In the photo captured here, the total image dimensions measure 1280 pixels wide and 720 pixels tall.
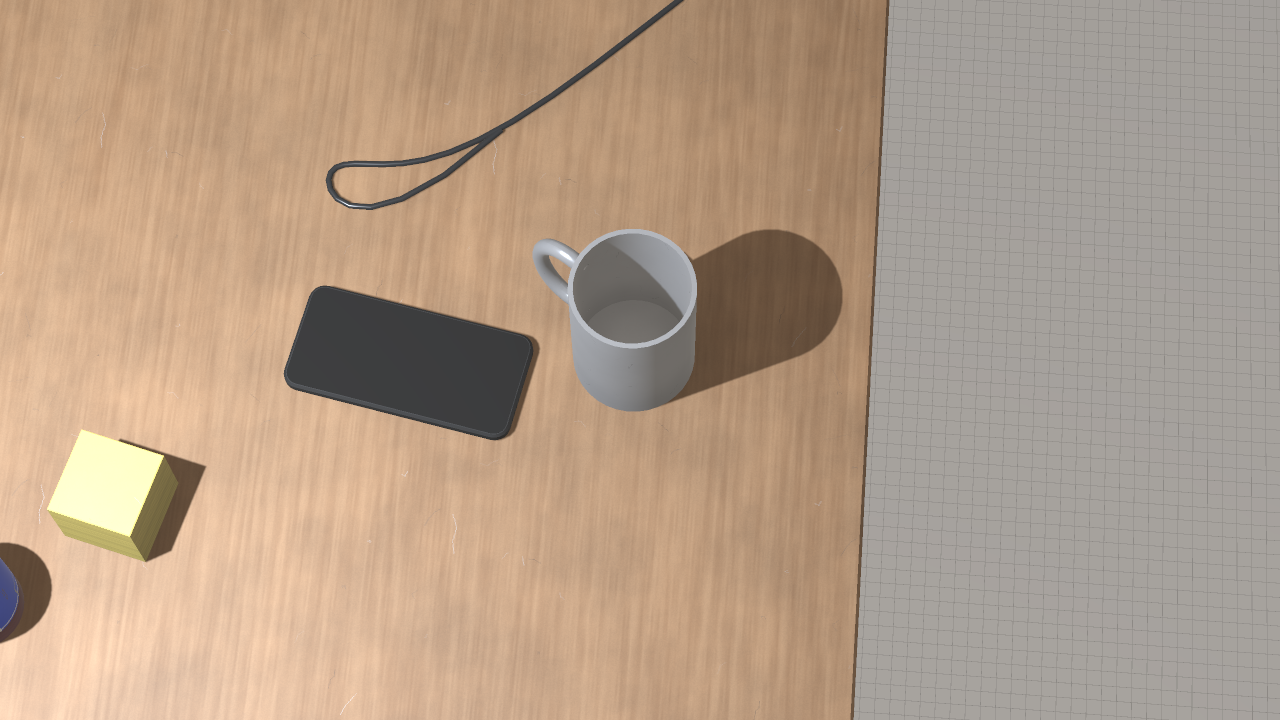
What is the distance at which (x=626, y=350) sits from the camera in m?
1.545

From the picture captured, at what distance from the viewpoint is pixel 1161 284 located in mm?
2396

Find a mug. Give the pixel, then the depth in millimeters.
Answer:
(627, 308), 1661 millimeters

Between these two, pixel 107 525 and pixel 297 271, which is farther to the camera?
pixel 297 271

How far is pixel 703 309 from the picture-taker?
1665 millimetres

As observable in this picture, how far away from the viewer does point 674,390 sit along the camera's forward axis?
163.3 centimetres

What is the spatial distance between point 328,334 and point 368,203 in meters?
0.095

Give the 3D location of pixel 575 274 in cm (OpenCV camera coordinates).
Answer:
(-3.7, -5.0, 156.1)

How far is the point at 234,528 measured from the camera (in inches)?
63.60

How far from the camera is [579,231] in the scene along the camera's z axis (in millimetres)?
1684

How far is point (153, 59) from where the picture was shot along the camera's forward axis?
1.729 metres

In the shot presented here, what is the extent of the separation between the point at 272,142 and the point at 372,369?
173 mm

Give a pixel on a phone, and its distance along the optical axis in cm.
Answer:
[409,362], 164.4 cm

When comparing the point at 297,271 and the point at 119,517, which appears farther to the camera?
the point at 297,271

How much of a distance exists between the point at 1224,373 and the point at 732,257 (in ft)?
2.721

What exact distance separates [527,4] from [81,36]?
289 millimetres

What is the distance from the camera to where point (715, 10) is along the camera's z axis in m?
1.739

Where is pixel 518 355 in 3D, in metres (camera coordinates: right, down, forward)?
(-0.074, -0.003, 1.646)
